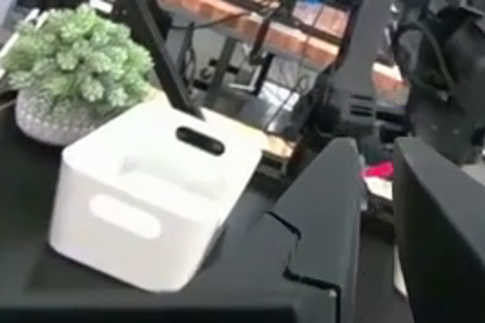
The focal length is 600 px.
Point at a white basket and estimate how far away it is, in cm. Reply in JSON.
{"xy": [150, 190], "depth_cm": 47.9}
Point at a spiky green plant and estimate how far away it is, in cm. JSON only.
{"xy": [77, 62], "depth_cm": 64.7}
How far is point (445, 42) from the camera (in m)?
0.495
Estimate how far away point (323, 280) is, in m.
0.061
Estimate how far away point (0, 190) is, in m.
0.571
